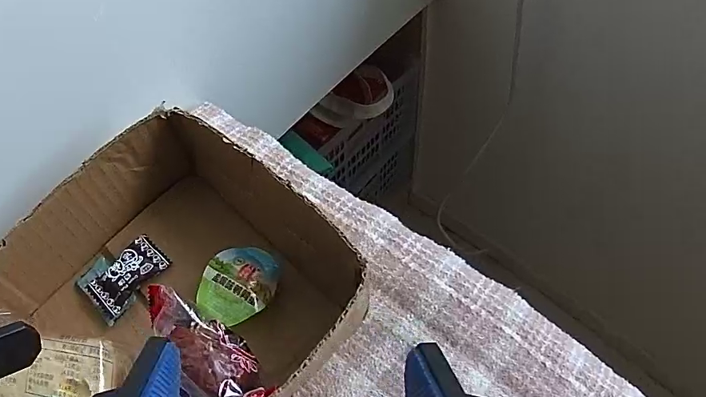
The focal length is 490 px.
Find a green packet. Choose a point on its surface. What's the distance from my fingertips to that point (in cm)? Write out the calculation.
Where the fingertips would meet: at (291, 362), depth ~ 12.9 cm
Green packet: at (237, 281), depth ~ 26.2 cm
Ahead = object depth - fingertip depth = 26.2 - 12.9 = 13.3 cm
Right of the fingertips ~ -2.7 cm
Down from the fingertips ~ -0.7 cm
Distance = sqrt(ahead**2 + right**2 + down**2) = sqrt(13.3**2 + (-2.7)**2 + (-0.7)**2) = 13.6 cm
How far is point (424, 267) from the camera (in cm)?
27.2
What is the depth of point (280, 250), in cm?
28.7
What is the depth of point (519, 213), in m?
0.759
